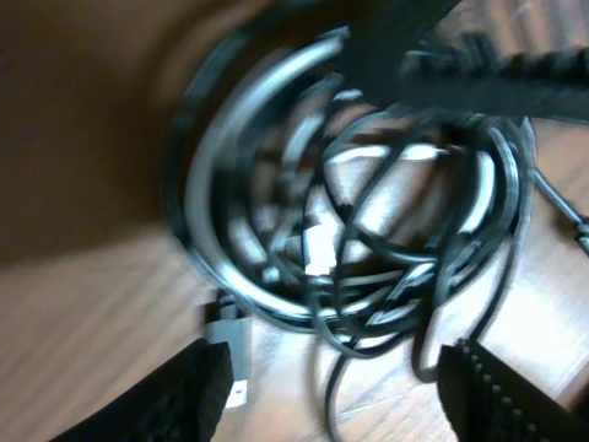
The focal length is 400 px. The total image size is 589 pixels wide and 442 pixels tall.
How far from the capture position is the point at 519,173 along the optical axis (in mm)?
154

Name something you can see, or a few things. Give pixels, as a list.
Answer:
- cables (495,201)

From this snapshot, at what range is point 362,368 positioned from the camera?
6.71 inches

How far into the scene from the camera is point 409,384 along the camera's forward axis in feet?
0.591

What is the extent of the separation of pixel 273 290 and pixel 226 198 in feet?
0.121

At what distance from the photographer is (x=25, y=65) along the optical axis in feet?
0.371

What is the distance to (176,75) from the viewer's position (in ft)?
0.400

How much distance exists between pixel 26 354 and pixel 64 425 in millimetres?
30

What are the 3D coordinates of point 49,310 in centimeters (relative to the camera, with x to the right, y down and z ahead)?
(-7.6, 2.8, 13.3)

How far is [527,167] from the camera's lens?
0.155 meters

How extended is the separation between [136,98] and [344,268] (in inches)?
3.51

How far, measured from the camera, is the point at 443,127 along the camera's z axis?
14.7cm

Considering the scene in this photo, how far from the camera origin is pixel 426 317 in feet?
0.558

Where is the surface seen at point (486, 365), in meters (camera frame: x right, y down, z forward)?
(0.039, 0.030, 0.078)

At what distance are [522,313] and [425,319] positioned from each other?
0.058m

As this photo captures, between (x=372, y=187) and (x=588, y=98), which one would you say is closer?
(x=588, y=98)

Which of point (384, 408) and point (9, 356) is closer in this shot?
point (9, 356)

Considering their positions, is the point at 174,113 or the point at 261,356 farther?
the point at 261,356
